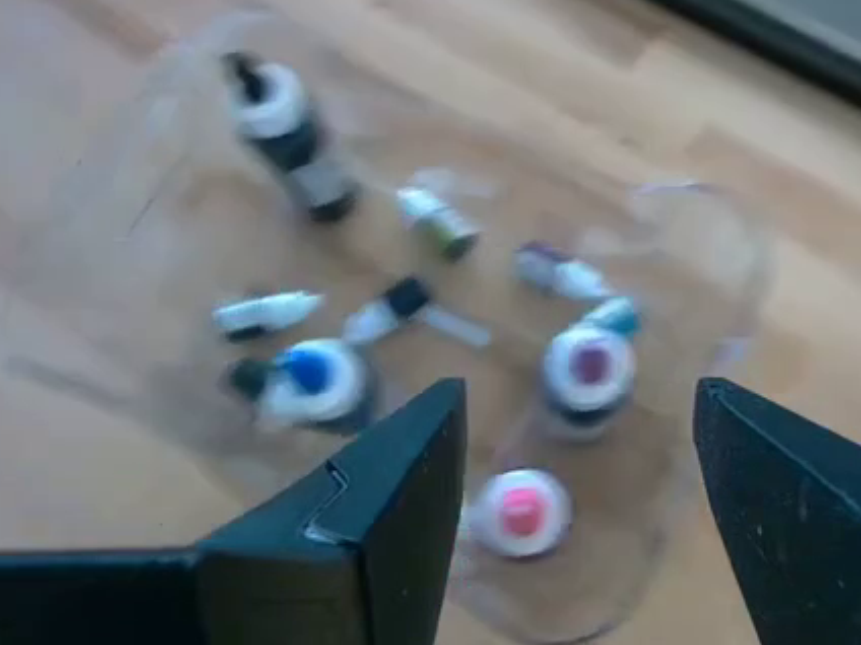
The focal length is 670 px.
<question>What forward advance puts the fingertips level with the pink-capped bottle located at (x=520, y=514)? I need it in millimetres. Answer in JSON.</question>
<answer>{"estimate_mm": 80}</answer>
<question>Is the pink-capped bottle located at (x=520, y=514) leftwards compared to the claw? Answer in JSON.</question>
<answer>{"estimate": true}</answer>
